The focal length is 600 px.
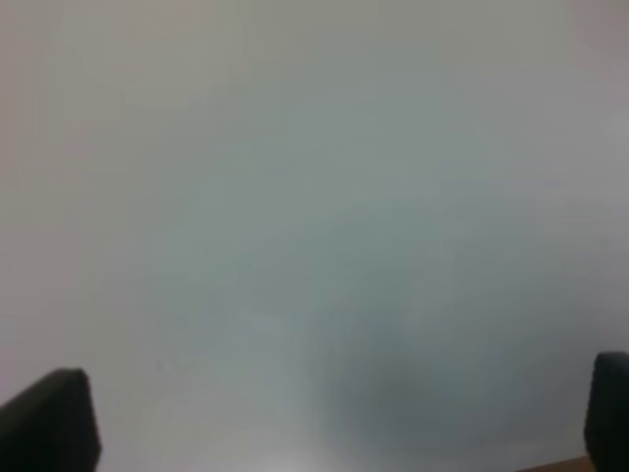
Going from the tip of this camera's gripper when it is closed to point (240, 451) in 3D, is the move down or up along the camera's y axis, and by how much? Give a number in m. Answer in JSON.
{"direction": "down", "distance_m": 0.067}

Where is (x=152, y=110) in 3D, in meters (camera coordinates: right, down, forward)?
(-0.087, -0.067, 0.319)

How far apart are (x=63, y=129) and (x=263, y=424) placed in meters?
0.184

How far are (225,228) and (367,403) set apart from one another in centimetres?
10.7

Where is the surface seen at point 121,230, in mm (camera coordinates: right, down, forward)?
(-97, -3, 298)

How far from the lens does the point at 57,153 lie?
31.3 centimetres

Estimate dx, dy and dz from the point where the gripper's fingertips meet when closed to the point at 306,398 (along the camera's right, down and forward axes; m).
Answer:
(-0.007, 0.045, 0.156)

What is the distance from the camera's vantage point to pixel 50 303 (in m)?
0.290

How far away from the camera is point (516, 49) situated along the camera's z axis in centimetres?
31.7

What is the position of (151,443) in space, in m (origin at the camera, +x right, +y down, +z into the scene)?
(-0.075, 0.094, 0.274)

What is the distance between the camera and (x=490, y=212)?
29.7 cm

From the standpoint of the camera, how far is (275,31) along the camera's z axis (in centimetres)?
32.3

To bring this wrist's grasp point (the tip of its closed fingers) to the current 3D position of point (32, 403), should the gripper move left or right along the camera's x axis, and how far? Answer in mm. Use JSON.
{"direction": "left", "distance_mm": 50}

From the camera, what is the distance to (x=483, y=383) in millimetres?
280

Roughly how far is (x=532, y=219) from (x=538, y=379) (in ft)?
0.255

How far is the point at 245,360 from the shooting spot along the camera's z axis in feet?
0.909

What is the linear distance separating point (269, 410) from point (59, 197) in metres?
0.151

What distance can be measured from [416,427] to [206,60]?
0.216 metres

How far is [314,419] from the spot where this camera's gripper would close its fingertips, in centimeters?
16.3

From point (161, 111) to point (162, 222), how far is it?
6.4 centimetres

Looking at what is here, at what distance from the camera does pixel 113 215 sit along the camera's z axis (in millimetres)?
301

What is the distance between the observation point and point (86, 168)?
310 mm
